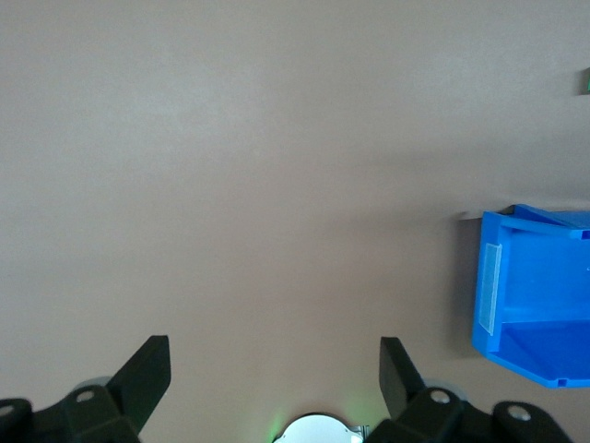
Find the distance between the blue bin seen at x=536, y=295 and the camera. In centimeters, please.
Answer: 63.1 cm.
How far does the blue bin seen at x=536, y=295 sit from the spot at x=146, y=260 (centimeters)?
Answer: 69.4 cm.
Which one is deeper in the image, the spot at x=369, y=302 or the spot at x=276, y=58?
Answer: The spot at x=369, y=302.
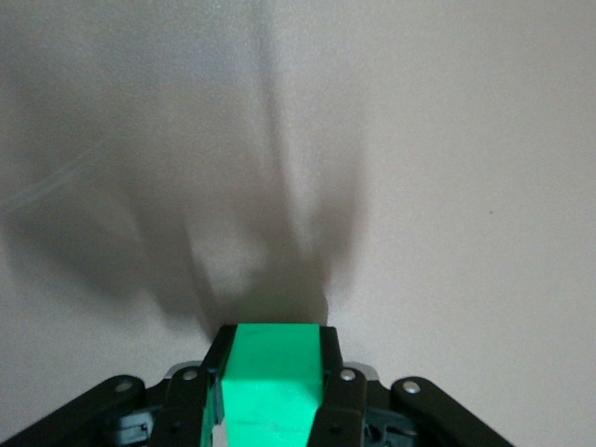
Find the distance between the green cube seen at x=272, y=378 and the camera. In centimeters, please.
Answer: 12.0 cm.
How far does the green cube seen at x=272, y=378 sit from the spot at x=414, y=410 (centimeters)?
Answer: 4.6 cm.
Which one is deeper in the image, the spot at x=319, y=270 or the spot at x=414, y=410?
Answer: The spot at x=319, y=270.
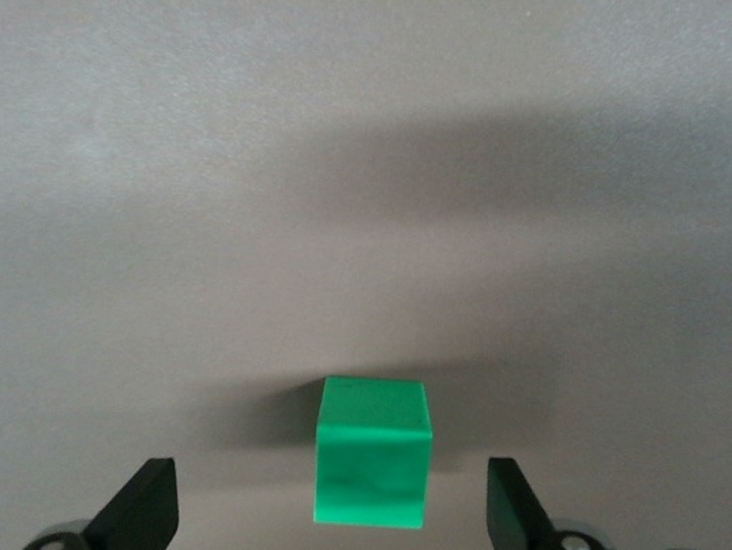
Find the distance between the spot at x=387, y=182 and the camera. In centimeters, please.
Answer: 17.5 cm.
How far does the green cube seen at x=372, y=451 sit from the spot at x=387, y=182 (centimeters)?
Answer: 8.5 cm.
